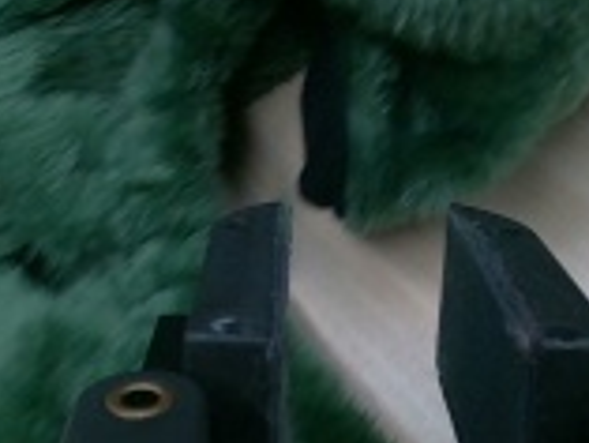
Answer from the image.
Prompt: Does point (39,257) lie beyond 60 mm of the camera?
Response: Yes

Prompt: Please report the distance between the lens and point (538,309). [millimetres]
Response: 75

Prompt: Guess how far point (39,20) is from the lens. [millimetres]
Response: 150

